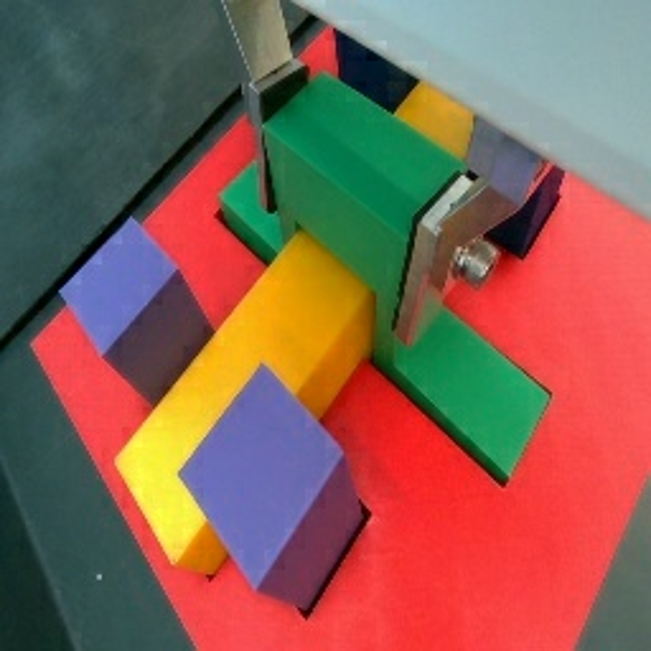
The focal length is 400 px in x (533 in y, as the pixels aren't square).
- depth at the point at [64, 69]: 0.280 metres.
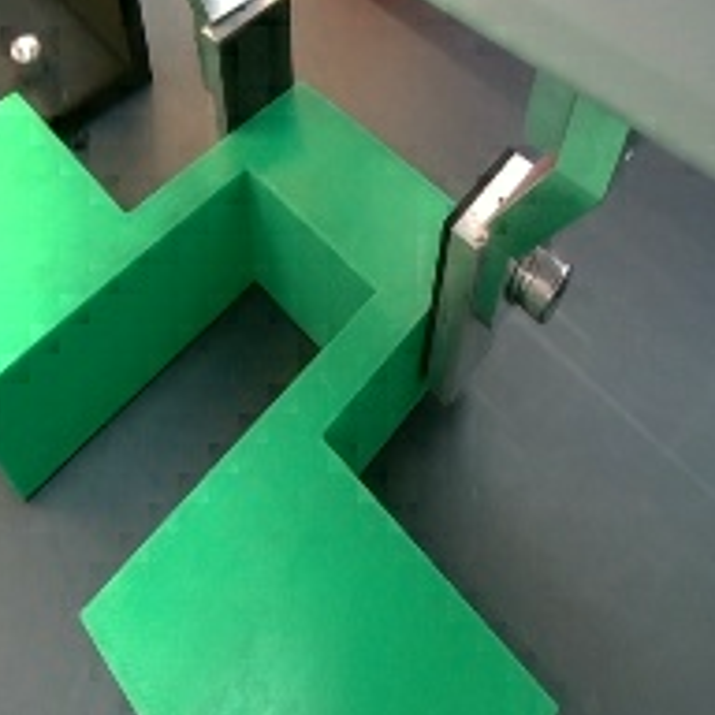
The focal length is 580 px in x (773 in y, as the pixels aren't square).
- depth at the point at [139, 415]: 0.140 metres.
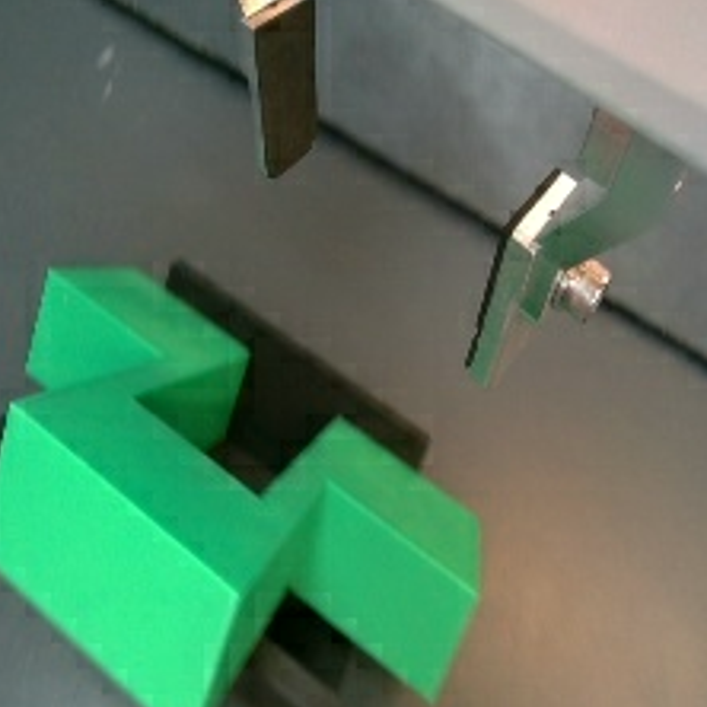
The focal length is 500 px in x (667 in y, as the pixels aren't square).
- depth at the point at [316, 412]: 0.198 metres.
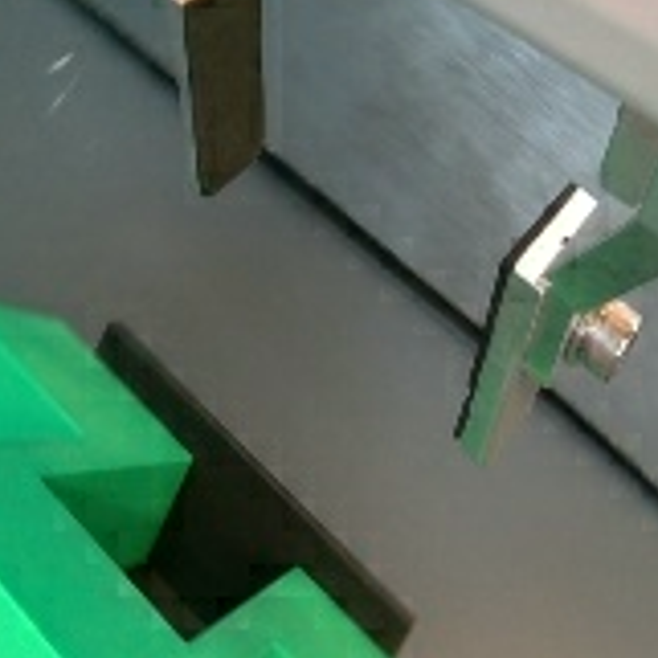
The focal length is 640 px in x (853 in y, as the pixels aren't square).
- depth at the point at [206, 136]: 0.154 metres.
